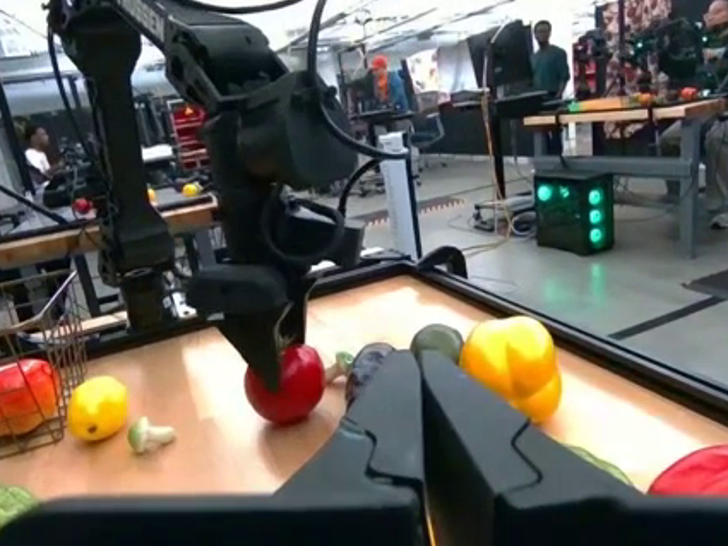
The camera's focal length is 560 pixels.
The camera sees the spot at pixel <235, 409> at a depth of 21 in.
The extra depth of the spot at pixel <422, 53> over the spot at pixel <249, 362> is 195 in.
The distance between the lens and the spot at pixel <28, 474> is 18 in.
The image puts the spot at pixel <398, 362> at a depth of 4 in.
Comparing how far the spot at pixel <364, 368> and the spot at pixel <482, 235> are from the camera, the farther is the spot at pixel <482, 235>.
In the real scene, the spot at pixel <235, 409> and the spot at pixel <422, 53> are separated by 213 in, point to point.
